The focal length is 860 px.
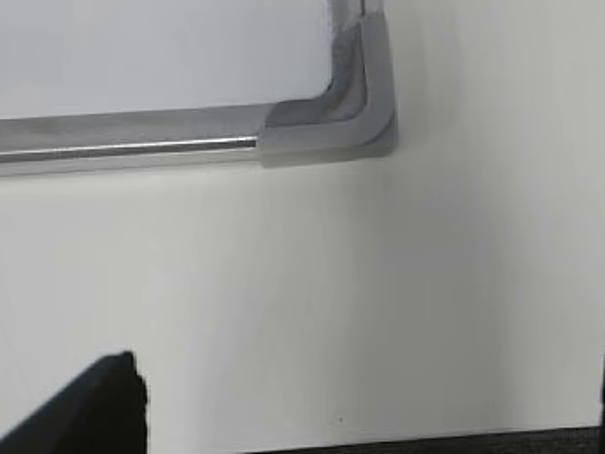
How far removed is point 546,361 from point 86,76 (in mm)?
179

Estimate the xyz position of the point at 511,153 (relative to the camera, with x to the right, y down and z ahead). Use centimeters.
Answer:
(7.1, -2.5, 28.7)

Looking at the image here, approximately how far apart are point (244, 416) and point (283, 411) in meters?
0.012

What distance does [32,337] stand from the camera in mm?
283

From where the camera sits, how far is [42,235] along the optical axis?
0.290 metres

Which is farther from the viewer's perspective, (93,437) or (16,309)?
(16,309)

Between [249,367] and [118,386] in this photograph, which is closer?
[118,386]

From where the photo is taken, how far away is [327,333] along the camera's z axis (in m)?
0.278

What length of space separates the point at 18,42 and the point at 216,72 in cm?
6.7

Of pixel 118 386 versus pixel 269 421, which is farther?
pixel 269 421

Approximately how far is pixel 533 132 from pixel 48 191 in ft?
0.537

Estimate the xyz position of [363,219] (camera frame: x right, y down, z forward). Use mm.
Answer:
(20, -2, 285)

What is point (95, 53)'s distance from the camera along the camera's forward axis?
29.8 centimetres

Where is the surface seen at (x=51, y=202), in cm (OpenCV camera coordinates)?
(-8.2, -0.8, 29.2)

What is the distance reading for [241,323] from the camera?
280mm

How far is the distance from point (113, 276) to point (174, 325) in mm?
26

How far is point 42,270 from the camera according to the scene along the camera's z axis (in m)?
0.287

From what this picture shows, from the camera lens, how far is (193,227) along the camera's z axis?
0.288 m

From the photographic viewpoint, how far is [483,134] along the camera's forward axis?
289 mm

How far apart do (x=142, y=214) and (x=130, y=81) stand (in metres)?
0.045

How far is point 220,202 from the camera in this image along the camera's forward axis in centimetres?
28.9
